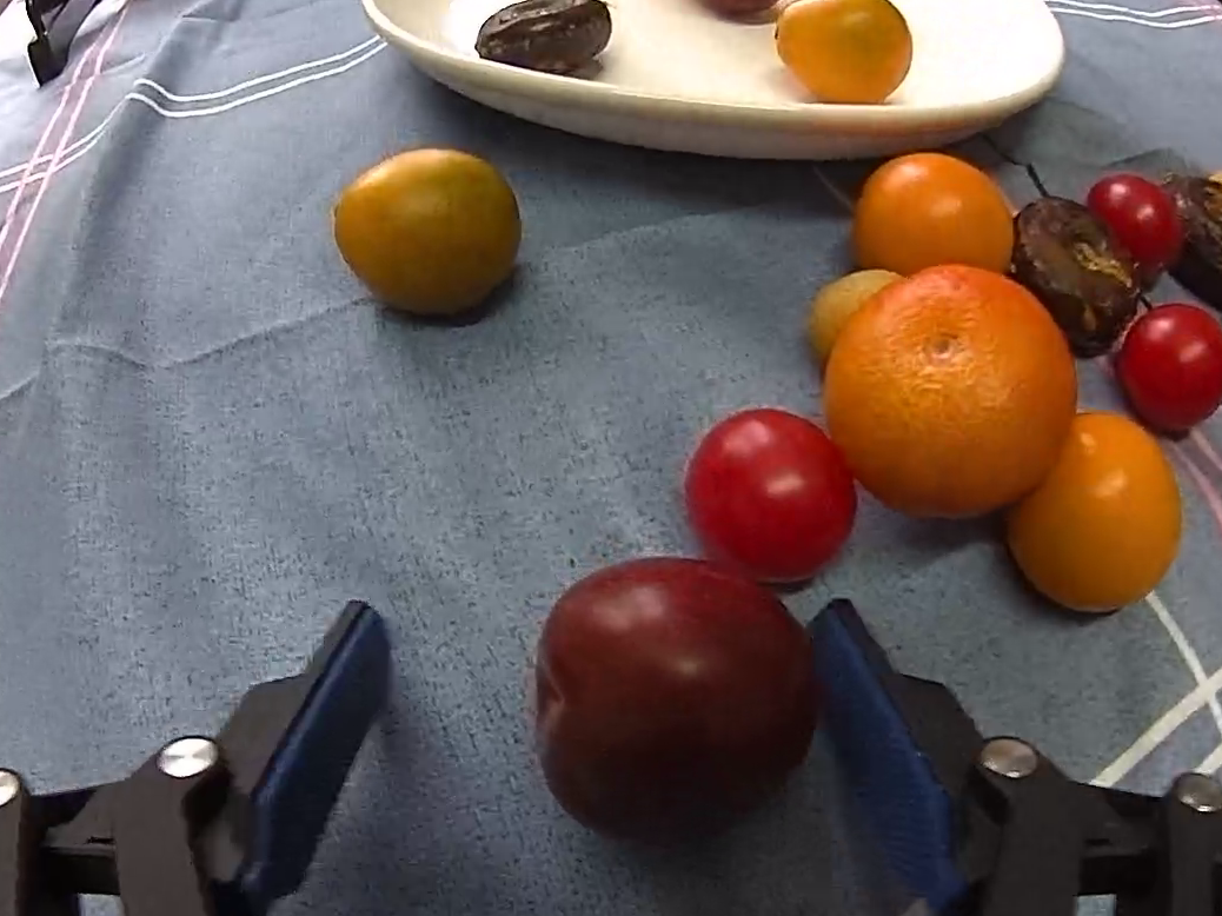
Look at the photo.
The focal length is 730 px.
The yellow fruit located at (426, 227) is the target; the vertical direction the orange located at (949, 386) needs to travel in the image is up.
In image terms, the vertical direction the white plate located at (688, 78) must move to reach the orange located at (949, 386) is down.
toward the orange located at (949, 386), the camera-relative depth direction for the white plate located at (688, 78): closer
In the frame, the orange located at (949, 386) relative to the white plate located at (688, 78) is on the right.
